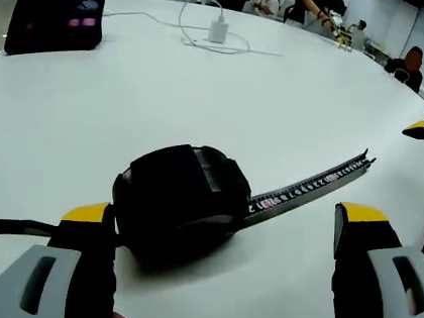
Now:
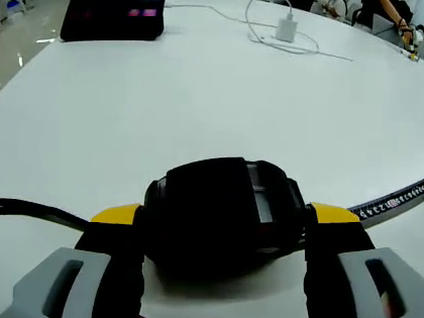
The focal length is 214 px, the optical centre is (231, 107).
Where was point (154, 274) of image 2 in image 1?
[131, 265]
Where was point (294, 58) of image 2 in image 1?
[226, 57]
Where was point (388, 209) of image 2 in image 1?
[327, 183]
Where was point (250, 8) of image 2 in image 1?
[184, 12]
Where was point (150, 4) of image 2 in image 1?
[89, 13]
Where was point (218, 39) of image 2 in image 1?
[153, 44]
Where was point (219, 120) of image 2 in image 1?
[161, 120]
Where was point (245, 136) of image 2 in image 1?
[187, 133]
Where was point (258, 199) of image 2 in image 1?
[208, 176]
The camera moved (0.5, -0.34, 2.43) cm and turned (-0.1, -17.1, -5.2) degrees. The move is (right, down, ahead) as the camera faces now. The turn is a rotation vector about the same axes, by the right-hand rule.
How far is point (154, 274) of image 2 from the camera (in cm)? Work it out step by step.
Same point in image 1: (131, 265)
Lens distortion: too large to triangulate
Depth ≈ 10.6 cm
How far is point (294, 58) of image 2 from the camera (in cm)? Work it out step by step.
Same point in image 1: (226, 57)
Lens distortion: small
Without the rotation = (226, 57) rotated by (0.1, 17.1, 5.2) degrees = (296, 57)
Parallax in x = 296 − 294 = 2 px, too small to triangulate
Depth ≈ 43.9 cm
